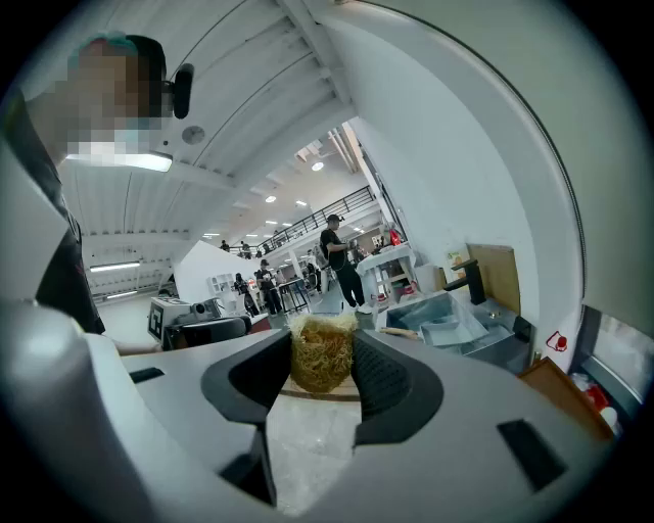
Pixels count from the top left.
<question>Pixel (385, 133) — depth?</question>
<answer>1108 mm.</answer>
<question>Tell me which of pixel (190, 321) and pixel (265, 127) is more distant from the lens.</question>
<answer>Pixel (265, 127).</answer>
<question>Which lies at the greater depth: pixel (411, 320) or pixel (449, 281)?</question>
<answer>Pixel (449, 281).</answer>
<question>Of the two, pixel (381, 120) and pixel (446, 324), which one is farther back?</question>
<answer>Pixel (381, 120).</answer>
